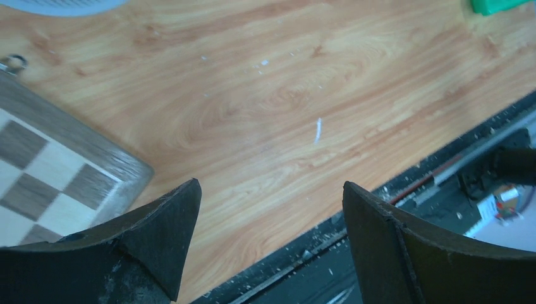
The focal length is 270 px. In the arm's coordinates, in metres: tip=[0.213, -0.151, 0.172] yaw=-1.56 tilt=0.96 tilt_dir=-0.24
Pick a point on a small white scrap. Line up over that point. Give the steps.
Small white scrap: at (318, 121)
Spot straight below the gripper: (220, 173)
Error right in the image ≈ 0.124 m
Error up in the image ≈ 0.066 m
Image right, in the arm's axes = (cos(yaw), sin(yaw)) = (cos(-1.56), sin(-1.56)) = (0.011, -1.000)
Image up, in the arm's axes = (-sin(yaw), cos(yaw)) = (1.000, 0.011)
Move = error right × image right + error up × image up = 0.124 × (0.011, -1.000) + 0.066 × (1.000, 0.011) = (0.067, -0.123) m
New position = tip + move = (0.213, -0.151) + (0.067, -0.123) = (0.280, -0.274) m
Length of the move = √(0.067² + (-0.123)²) = 0.140 m
Lined up before moving (within 0.02 m)? 0.140 ≥ 0.02, so no
